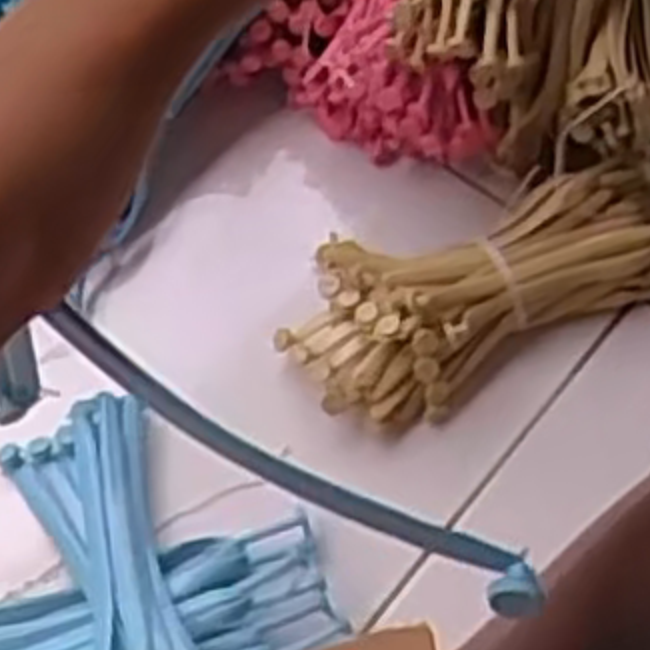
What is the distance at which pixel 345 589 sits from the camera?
2.160 ft

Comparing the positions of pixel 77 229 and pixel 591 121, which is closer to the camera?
pixel 77 229

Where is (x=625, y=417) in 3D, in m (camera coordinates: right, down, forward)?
(0.158, 0.048, 0.700)

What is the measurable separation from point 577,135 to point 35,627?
0.370 metres

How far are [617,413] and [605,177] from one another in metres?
0.127

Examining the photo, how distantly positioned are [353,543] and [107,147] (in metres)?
0.393

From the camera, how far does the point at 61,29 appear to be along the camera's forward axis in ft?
0.994

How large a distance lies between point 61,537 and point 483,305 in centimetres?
24.0

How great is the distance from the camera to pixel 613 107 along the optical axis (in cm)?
69.2

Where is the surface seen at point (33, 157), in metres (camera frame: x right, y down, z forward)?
(-0.063, -0.036, 0.287)

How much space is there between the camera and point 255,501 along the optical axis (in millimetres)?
673

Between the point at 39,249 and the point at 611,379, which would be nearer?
the point at 39,249

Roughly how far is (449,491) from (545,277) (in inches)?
4.80

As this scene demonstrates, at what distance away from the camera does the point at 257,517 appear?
670mm

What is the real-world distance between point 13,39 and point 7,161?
40mm

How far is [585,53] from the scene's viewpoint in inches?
27.74

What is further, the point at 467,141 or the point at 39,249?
the point at 467,141

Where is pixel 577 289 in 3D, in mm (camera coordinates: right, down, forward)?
(135, -19, 704)

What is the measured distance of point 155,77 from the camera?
1.001 ft

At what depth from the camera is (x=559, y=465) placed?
0.689 metres

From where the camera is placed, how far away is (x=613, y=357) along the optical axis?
2.343 feet
